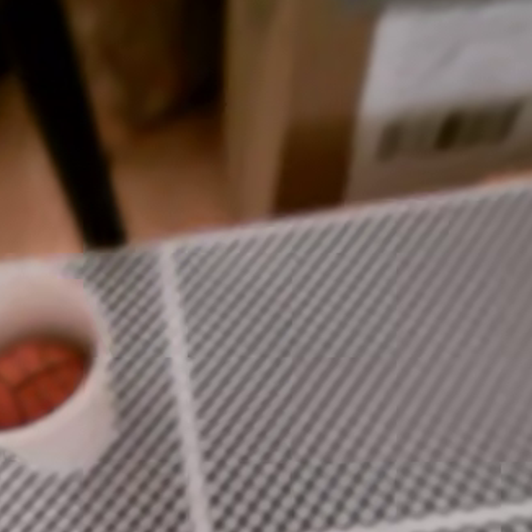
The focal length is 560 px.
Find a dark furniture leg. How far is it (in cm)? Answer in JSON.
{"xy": [33, 12], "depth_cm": 28.0}
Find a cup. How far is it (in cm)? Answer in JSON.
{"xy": [15, 305], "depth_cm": 29.5}
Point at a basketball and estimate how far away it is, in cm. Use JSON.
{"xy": [51, 364], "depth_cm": 29.7}
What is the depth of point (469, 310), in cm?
36.0
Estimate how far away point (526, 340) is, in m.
0.349
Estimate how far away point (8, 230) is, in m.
1.154
